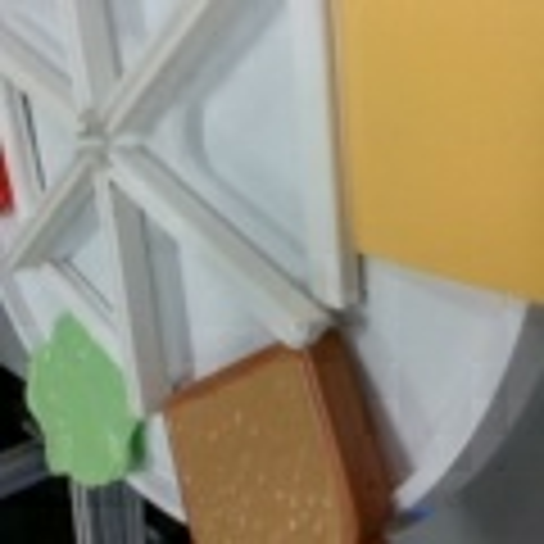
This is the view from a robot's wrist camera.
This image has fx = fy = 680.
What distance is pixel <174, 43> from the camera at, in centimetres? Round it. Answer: 17 cm
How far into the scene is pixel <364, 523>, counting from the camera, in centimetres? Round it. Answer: 16 cm
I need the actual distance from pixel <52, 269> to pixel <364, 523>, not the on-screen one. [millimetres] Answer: 166 mm
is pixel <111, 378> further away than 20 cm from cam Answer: yes
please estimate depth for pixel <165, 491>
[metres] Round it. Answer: 0.26 m
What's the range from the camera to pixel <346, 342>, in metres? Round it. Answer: 0.18 m
